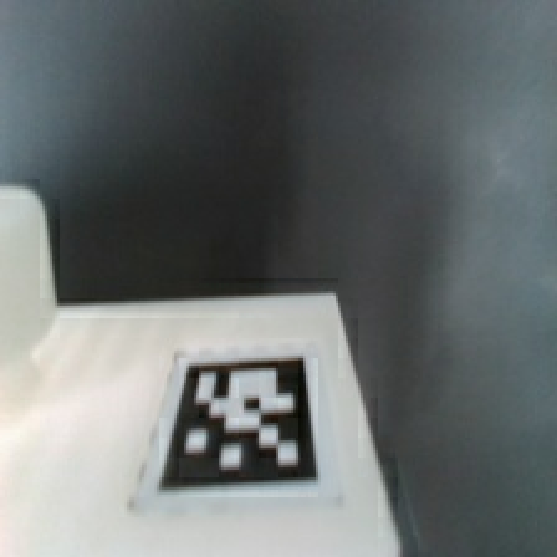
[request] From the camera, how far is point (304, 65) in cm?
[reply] 9.8 centimeters
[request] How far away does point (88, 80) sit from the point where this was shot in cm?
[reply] 9.7 centimeters
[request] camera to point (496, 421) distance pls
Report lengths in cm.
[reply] 11.9 centimeters
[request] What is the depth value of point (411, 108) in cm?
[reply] 10.1 centimeters
